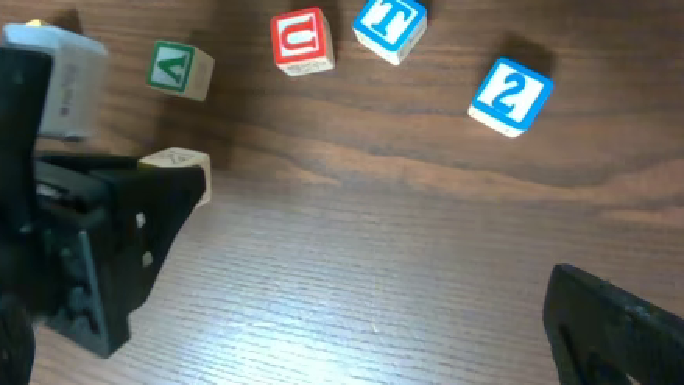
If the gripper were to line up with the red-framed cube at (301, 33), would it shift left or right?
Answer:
right
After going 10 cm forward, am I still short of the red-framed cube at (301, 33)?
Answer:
yes
